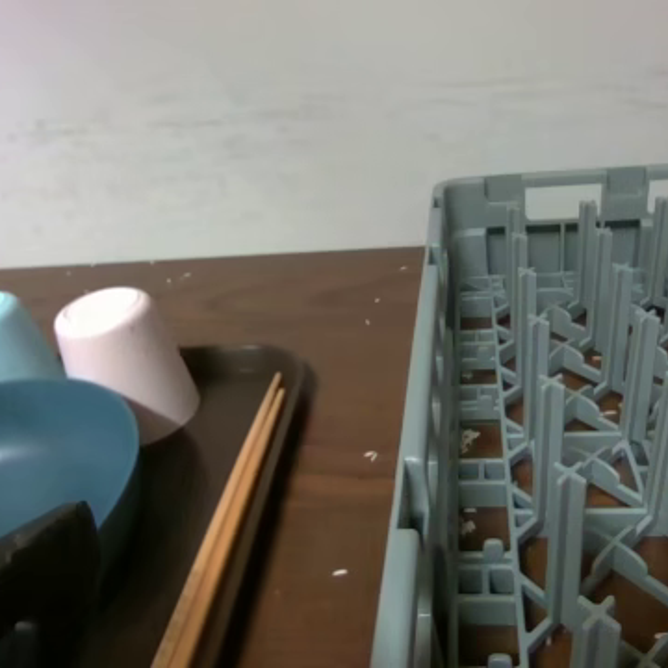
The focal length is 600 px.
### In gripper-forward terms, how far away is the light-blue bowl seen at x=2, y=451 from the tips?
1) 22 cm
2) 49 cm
1) 22 cm

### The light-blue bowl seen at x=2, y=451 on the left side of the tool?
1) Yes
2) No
1) Yes

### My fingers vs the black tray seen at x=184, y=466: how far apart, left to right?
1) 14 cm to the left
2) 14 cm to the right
1) 14 cm to the left

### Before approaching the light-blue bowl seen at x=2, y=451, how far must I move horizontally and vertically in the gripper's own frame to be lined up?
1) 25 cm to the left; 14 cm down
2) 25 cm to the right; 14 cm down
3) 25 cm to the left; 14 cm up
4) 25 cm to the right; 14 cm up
1) 25 cm to the left; 14 cm down

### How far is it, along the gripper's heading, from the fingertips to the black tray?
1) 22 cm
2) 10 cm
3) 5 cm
1) 22 cm

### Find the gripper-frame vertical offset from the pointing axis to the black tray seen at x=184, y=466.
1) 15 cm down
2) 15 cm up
1) 15 cm down

